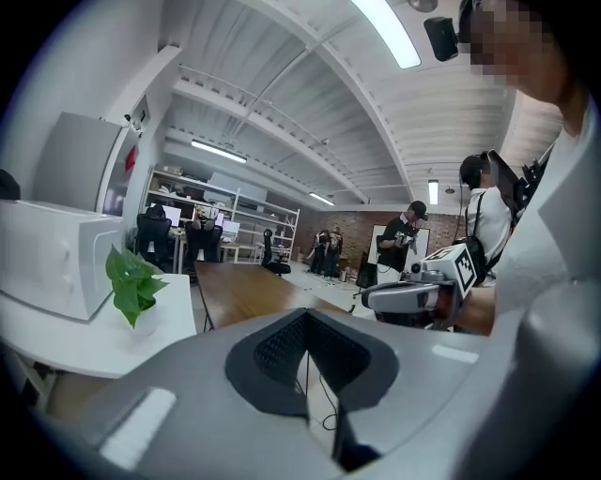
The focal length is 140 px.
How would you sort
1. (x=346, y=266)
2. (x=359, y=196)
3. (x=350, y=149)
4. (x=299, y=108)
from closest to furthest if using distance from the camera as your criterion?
1. (x=299, y=108)
2. (x=350, y=149)
3. (x=359, y=196)
4. (x=346, y=266)

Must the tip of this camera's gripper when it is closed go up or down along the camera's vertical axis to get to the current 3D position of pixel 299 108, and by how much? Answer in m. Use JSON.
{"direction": "up", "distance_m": 1.925}

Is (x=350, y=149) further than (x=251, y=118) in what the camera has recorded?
Yes

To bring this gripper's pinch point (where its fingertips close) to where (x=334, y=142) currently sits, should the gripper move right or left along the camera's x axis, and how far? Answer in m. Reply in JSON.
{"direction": "right", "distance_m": 0.559}

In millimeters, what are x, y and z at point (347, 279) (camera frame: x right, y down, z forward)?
(1383, 1287, 4255)

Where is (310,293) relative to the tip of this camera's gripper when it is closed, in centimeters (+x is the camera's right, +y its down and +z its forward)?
(3.6, 30.5, 77.9)

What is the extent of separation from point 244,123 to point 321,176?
2.353 m

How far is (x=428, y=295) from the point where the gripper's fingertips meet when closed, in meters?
0.173

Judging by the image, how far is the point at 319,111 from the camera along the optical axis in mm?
1618

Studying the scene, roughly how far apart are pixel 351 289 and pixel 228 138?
4.610m

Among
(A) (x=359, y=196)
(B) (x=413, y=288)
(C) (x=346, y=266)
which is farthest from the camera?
(C) (x=346, y=266)

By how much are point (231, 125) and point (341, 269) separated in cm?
489.4

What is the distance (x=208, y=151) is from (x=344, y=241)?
190.72 inches

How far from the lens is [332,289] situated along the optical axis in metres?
3.248

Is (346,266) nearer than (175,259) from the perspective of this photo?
No

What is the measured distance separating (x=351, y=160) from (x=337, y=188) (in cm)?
162.7

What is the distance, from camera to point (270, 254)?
2687mm

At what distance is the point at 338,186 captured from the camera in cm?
411.7

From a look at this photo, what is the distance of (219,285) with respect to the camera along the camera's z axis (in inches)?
27.47

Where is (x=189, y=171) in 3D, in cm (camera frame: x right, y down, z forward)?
(-339.7, -202.0, 334.2)

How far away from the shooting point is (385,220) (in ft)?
13.040

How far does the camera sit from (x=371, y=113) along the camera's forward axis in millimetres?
1281

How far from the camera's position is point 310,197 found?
502.9cm

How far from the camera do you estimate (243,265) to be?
1.213 metres

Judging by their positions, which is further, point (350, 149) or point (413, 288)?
point (350, 149)

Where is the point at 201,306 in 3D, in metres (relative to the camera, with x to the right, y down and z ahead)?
(-1.274, 0.844, 1.463)

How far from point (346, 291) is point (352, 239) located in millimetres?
1928
